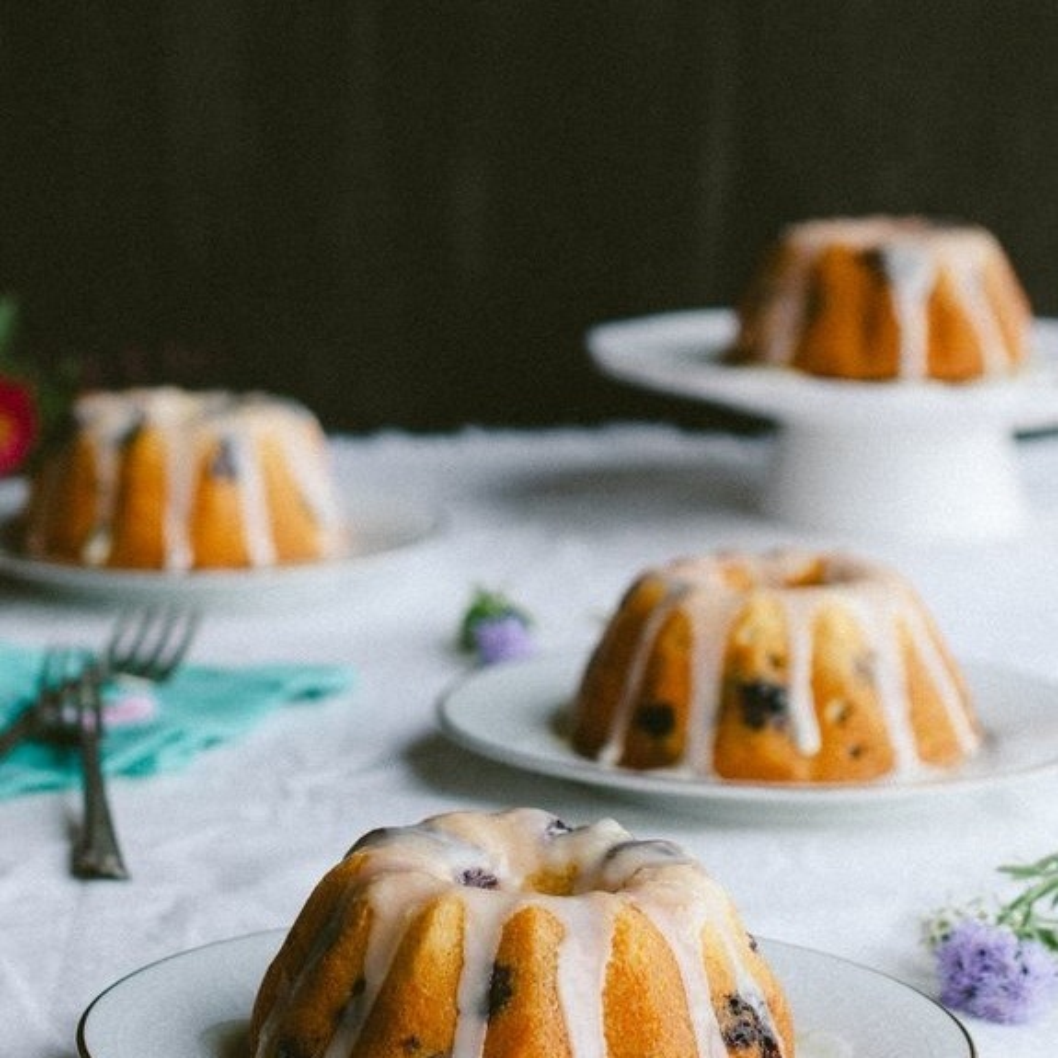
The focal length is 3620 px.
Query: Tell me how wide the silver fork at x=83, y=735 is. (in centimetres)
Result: About 1.8 centimetres.
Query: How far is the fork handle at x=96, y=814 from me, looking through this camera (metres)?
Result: About 0.874 metres.
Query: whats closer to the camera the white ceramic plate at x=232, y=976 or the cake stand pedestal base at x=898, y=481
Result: The white ceramic plate.
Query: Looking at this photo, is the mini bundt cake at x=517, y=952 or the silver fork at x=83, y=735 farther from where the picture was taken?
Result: The silver fork.
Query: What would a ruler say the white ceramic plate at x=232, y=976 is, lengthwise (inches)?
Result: About 6.7 inches.
